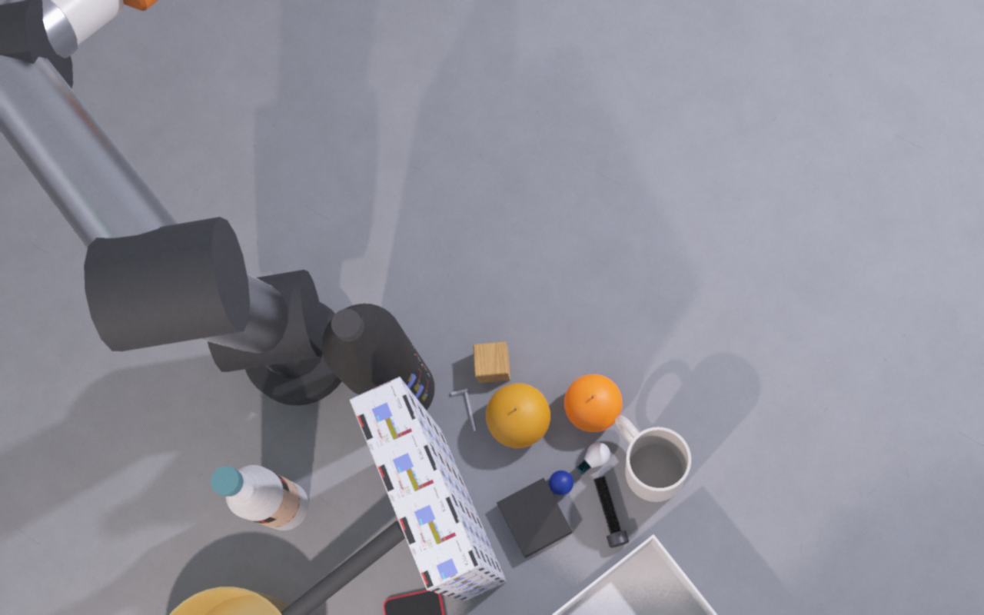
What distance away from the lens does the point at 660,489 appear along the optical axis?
4.150 ft

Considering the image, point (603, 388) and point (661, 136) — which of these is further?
point (661, 136)

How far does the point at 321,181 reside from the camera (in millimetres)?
1525

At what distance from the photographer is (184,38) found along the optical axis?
5.278 feet

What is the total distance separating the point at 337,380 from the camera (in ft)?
4.67

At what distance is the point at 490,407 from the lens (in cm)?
135.6

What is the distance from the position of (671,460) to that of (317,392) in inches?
17.37

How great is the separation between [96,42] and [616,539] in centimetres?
100.5

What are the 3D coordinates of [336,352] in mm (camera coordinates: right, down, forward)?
(-161, 47, 1177)

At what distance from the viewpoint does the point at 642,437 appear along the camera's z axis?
1302mm

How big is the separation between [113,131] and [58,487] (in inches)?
19.39

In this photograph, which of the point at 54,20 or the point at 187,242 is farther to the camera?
the point at 54,20

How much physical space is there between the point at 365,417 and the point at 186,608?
0.38 meters

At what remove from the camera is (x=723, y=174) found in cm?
147.1

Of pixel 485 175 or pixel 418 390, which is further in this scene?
pixel 485 175

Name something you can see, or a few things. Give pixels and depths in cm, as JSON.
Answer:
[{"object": "ball", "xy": [561, 483], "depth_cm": 135.0}, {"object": "box", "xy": [534, 517], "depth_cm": 134.9}]

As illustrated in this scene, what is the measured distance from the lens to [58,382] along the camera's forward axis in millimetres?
1481

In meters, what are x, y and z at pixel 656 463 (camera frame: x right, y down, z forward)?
(0.198, 0.189, 1.371)
